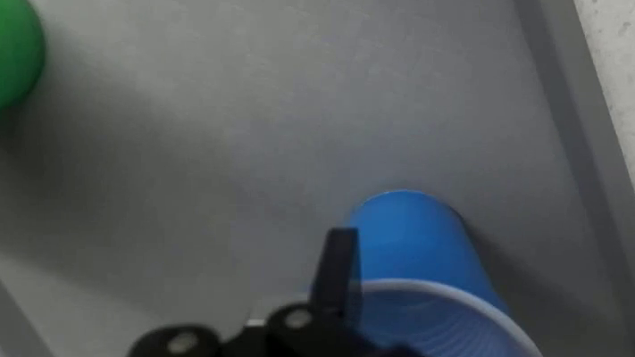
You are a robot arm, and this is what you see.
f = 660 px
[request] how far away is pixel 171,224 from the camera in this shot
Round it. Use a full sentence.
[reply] The range from the camera to pixel 171,224 is 30 centimeters.
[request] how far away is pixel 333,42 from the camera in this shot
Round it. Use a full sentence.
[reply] The range from the camera to pixel 333,42 is 26 centimeters.
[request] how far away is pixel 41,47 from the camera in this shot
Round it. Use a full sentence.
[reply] The range from the camera to pixel 41,47 is 28 centimeters.
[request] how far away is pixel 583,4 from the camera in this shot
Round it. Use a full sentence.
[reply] The range from the camera to pixel 583,4 is 24 centimeters.
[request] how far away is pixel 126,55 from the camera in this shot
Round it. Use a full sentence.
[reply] The range from the camera to pixel 126,55 is 28 centimeters.
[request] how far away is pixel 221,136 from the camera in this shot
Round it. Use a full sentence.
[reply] The range from the camera to pixel 221,136 is 28 centimeters.
